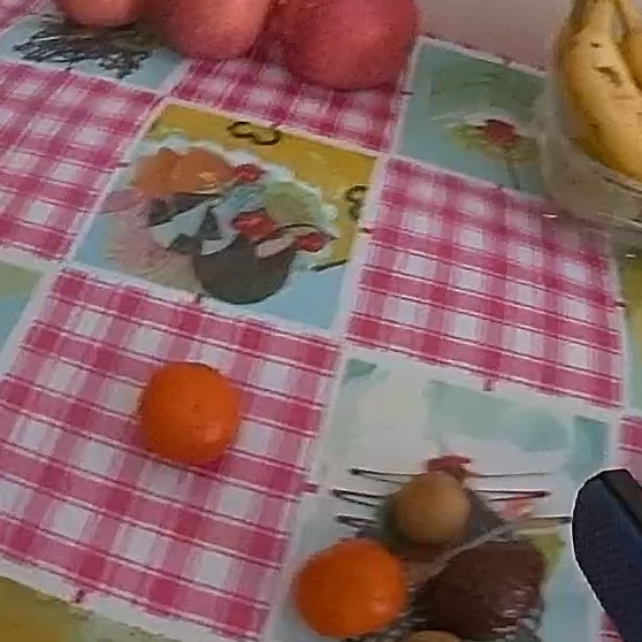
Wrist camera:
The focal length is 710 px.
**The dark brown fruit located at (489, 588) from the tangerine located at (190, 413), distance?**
Roughly 11.3 cm

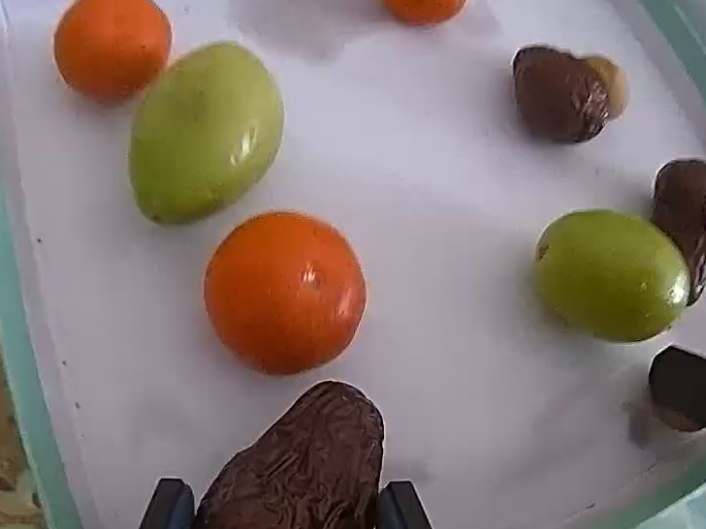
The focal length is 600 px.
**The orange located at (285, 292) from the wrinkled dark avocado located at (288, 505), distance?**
Roughly 4.6 cm

